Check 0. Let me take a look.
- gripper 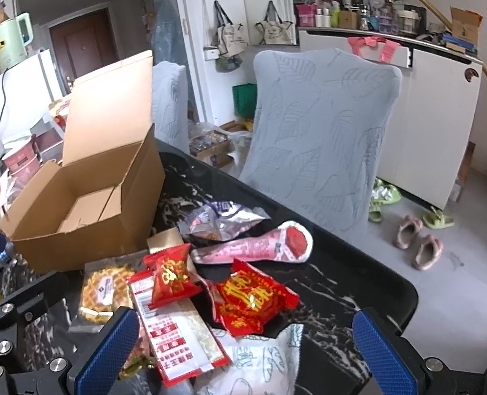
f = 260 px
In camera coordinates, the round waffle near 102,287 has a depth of 0.271 m.
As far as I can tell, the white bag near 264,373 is 0.169 m from the camera.
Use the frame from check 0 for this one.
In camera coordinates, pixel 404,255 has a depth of 1.125 m.
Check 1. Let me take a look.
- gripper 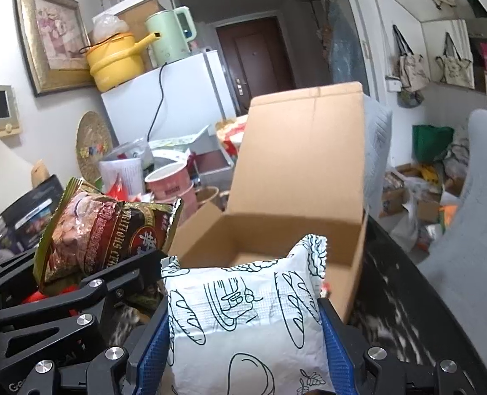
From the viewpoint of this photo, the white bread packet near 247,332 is 0.081 m away.
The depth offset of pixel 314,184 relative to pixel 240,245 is -0.088 m.
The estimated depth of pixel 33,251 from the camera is 0.138 m.
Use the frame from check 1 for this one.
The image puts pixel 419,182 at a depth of 1.602 m.
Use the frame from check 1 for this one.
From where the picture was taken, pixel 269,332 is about 0.081 m away.
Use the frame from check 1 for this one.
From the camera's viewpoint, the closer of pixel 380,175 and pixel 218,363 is pixel 218,363.
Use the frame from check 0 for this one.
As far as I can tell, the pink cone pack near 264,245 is 0.323 m from the camera.
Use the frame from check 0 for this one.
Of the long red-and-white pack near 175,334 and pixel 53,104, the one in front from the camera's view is the long red-and-white pack near 175,334.
